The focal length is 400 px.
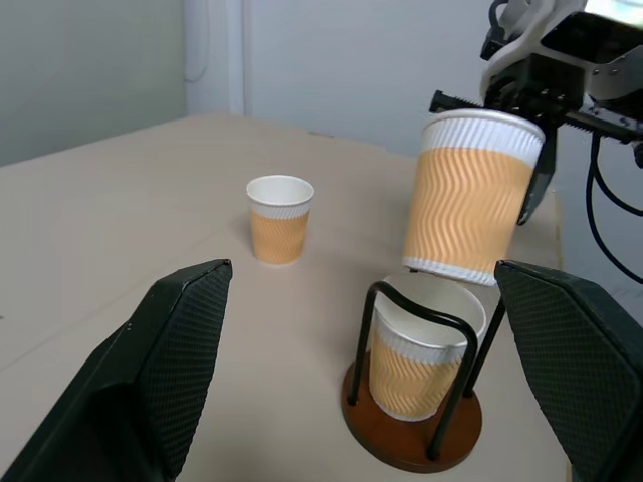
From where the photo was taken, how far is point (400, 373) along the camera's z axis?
0.251 meters

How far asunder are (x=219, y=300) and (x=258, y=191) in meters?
0.347

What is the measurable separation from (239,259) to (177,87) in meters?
0.742

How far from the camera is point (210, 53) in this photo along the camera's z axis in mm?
975

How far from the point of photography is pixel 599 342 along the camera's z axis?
0.213 feet

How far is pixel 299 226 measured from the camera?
421mm

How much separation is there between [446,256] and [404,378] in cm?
8.9

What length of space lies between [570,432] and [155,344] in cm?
7.6

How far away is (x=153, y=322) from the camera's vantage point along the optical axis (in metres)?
0.067

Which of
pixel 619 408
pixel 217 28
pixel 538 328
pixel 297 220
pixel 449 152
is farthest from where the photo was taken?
pixel 217 28

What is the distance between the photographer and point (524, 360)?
0.296 ft

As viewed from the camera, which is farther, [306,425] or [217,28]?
[217,28]

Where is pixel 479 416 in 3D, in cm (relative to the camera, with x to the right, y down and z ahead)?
(11.6, 12.7, 28.9)

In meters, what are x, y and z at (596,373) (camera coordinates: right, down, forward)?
(0.046, 0.022, 0.066)

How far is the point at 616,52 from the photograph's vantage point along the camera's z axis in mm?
191

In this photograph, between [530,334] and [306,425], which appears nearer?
[530,334]

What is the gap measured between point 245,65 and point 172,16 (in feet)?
0.642

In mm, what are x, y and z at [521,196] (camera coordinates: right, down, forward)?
(109, -26, 214)

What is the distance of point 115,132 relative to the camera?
895 millimetres

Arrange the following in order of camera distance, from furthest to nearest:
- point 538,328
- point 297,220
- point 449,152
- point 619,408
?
point 297,220, point 449,152, point 538,328, point 619,408

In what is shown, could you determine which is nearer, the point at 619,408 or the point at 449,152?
the point at 619,408

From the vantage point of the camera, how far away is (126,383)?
57 millimetres

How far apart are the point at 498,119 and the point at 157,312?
0.628 ft
